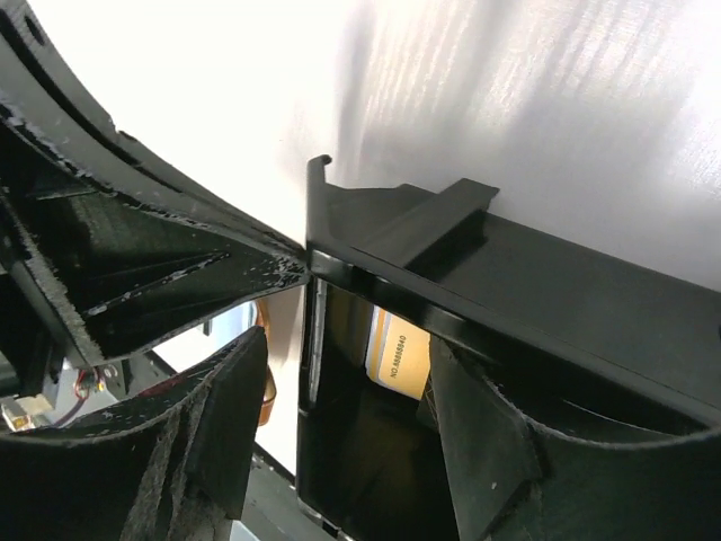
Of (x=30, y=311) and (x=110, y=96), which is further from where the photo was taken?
(x=110, y=96)

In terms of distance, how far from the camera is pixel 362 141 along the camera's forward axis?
0.584 ft

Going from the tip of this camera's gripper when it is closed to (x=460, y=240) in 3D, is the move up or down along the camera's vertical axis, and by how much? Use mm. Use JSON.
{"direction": "up", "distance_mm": 30}

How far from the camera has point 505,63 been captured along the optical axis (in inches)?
5.39

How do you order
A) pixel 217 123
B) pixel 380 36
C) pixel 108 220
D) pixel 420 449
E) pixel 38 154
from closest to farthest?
pixel 38 154 → pixel 108 220 → pixel 380 36 → pixel 420 449 → pixel 217 123

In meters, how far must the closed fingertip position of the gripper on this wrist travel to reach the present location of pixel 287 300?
0.11

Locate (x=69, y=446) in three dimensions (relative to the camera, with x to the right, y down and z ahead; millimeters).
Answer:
(-30, 18, 45)

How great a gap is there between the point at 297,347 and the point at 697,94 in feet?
0.70

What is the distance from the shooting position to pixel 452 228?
0.12 meters

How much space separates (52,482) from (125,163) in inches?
3.97

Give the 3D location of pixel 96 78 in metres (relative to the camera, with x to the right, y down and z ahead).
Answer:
(-0.160, -0.119, 0.264)

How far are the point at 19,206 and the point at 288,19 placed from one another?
4.77 inches

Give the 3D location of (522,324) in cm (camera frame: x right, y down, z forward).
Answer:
(3.5, 1.1, 9.5)

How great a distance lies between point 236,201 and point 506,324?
181mm

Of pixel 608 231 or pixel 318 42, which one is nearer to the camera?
pixel 608 231

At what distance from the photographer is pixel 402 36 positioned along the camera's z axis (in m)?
0.15

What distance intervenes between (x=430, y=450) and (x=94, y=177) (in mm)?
169

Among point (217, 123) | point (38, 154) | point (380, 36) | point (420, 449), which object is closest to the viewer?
point (38, 154)

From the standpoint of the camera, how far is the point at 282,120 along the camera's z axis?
0.646ft

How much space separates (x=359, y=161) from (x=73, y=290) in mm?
112

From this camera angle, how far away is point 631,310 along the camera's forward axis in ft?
0.37

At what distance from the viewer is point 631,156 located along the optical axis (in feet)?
0.42

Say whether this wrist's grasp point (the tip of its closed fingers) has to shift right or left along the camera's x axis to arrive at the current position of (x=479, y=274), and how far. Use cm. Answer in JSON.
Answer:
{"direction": "right", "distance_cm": 3.5}

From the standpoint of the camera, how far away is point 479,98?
146 millimetres

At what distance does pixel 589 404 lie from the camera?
9.0cm

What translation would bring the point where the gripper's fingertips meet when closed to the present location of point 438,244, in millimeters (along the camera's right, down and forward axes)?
(25, -28, -29)
